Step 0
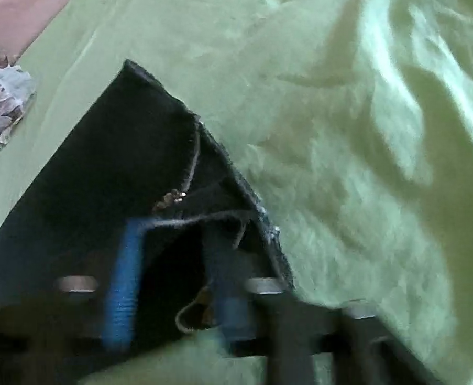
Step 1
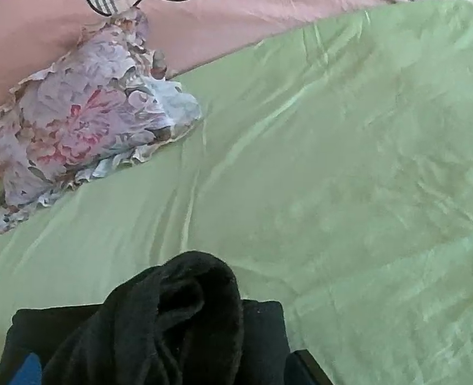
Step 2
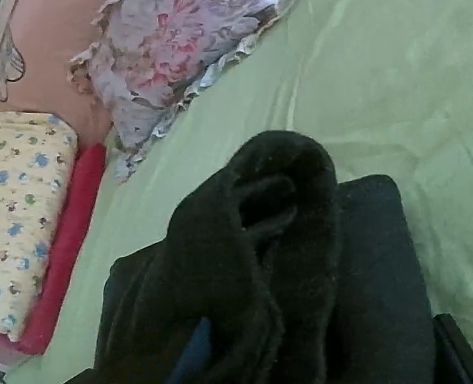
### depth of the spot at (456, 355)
78 millimetres.

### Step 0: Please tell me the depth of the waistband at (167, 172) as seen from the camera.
148 millimetres.

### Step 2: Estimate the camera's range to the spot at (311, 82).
297 millimetres.

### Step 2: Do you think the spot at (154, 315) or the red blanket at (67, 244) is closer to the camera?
The spot at (154, 315).

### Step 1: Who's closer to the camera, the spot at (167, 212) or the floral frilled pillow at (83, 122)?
The spot at (167, 212).

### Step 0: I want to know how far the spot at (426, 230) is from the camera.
102 millimetres.

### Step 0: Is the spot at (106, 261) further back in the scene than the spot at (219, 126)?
No.

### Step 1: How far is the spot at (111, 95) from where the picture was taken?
522 millimetres.

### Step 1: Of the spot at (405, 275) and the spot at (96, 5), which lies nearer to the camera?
The spot at (405, 275).

